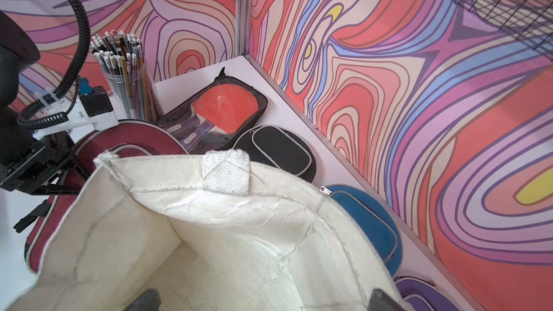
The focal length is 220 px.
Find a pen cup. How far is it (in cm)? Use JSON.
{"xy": [133, 87], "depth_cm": 44.9}
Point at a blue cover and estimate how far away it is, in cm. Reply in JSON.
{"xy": [381, 237], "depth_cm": 42.1}
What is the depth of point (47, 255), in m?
0.141
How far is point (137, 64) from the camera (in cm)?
42.4
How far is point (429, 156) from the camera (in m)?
0.430
